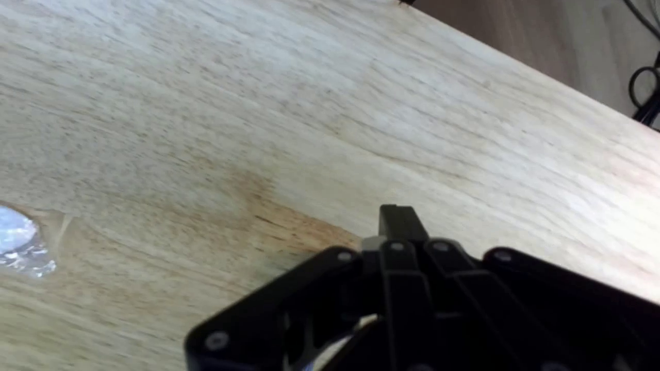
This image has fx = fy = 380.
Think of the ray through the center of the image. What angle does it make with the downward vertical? 10°
